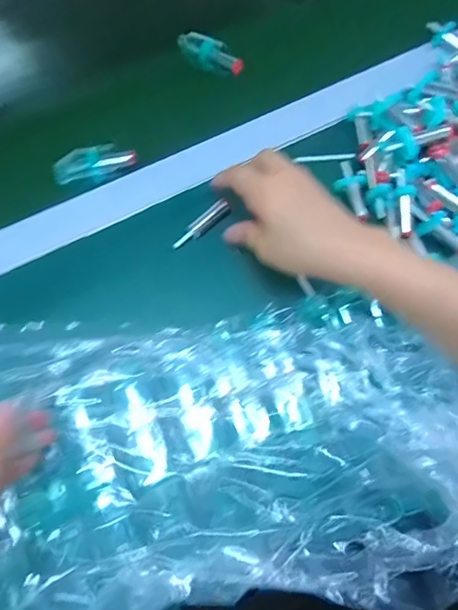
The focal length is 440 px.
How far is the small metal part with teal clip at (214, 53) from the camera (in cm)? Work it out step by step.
Endpoints: (177, 42), (244, 67)
True span ≈ 7.4 cm
Span in pixels = √((244 - 177)² + (67 - 42)²) = 72 px
Distance from the camera = focal length × true span / span in pixels = 440 × 7.4 / 72 = 45.2 cm
